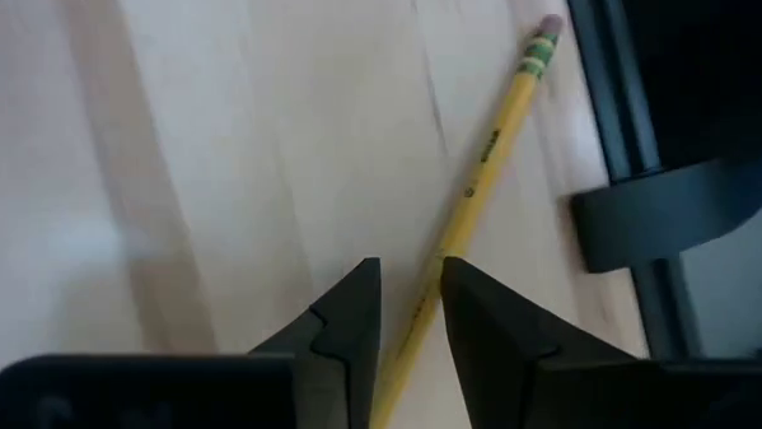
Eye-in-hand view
To line the gripper up with the yellow pencil near (397, 363), it should move 0.004 m to the left and 0.024 m down.
